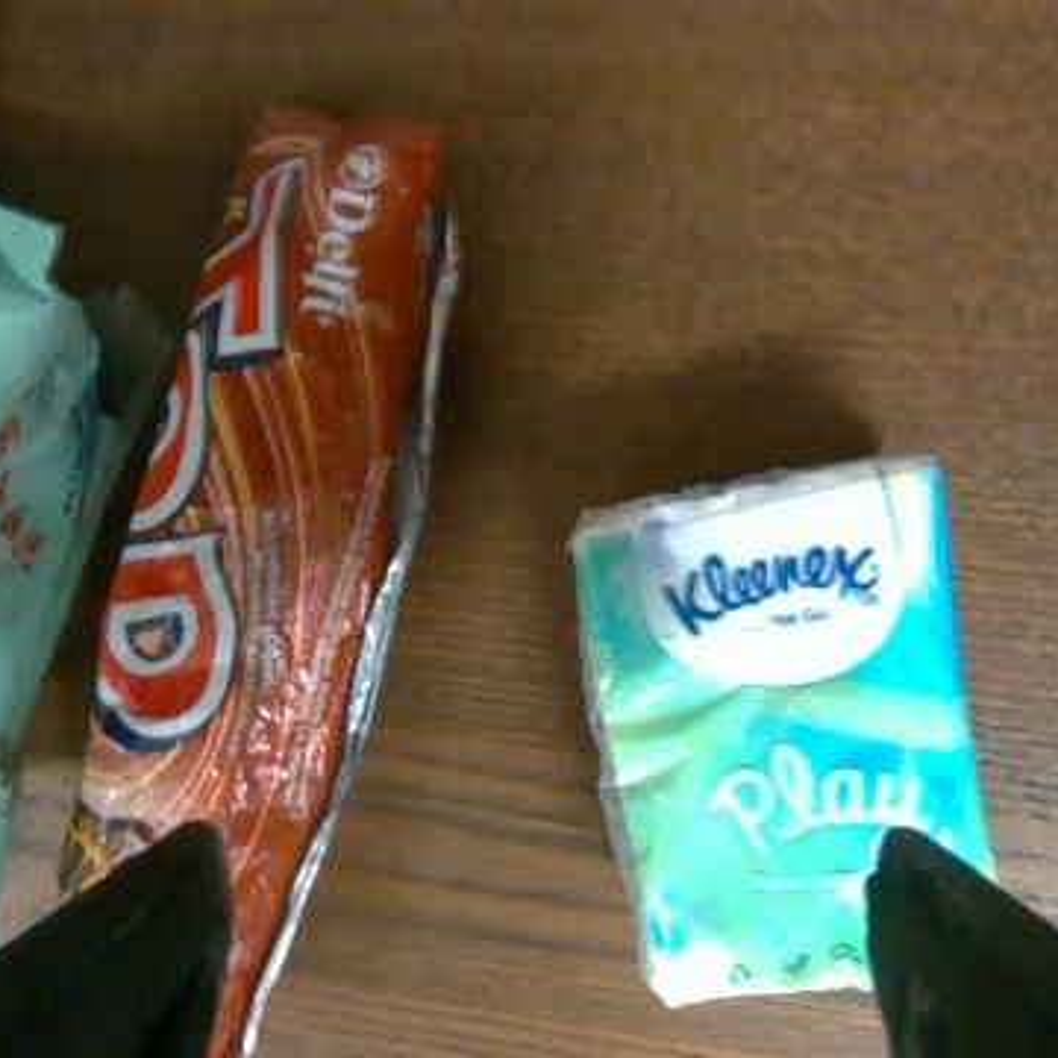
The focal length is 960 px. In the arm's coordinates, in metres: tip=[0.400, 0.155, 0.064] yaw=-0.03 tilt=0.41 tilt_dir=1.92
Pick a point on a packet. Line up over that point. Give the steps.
Packet: pixel (777, 700)
Going straight down, the gripper lands at: (593, 751)
Error right in the picture ≈ 0.026 m
Error up in the picture ≈ 0.010 m
Picture right, in the arm's axes = (cos(yaw), sin(yaw)) = (cos(-0.03), sin(-0.03)) = (1.000, -0.030)
Picture up, in the arm's axes = (-sin(yaw), cos(yaw)) = (0.030, 1.000)
Move = error right * picture right + error up * picture up = 0.026 * (1.000, -0.030) + 0.010 * (0.030, 1.000) = (0.026, 0.009) m
New position = tip + move = (0.400, 0.155) + (0.026, 0.009) = (0.426, 0.164) m
Distance to move = sqrt(0.026^2 + 0.009^2) = 0.028 m
Lined up before moving (within 0.02 m)? 0.028 >= 0.02, so no
